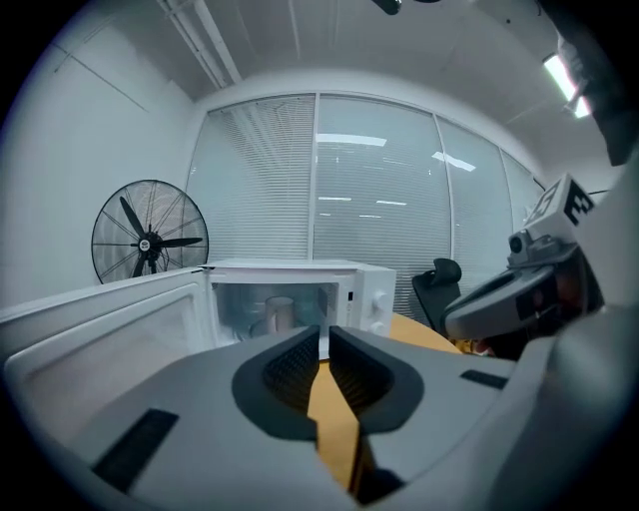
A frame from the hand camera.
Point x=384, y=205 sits 967mm from the camera.
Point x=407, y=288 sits 985mm from the camera.
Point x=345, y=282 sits 346mm from the camera.
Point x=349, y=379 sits 77mm from the camera.
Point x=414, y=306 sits 989mm from the camera.
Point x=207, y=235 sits 833mm from the camera.
